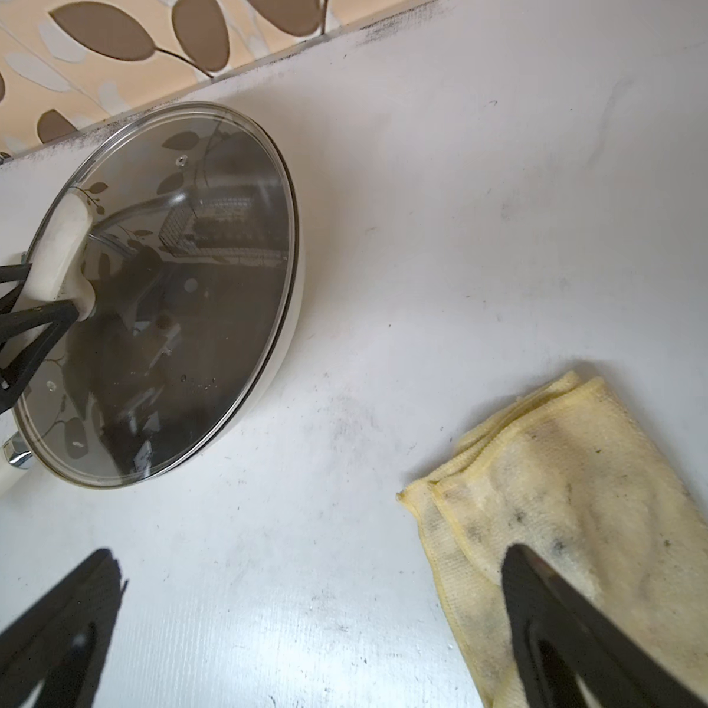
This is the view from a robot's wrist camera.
Prompt: In which lateral direction, left or right, does the cloth at pixel <603, 527> sit relative to the gripper?
Response: For the cloth at pixel <603, 527>, it's right.

Prompt: Suppose you drive the end effector forward by 5in. Would you still come up short of the cloth at pixel <603, 527>? Write 1 for yes and 0 for no.
Response: 0

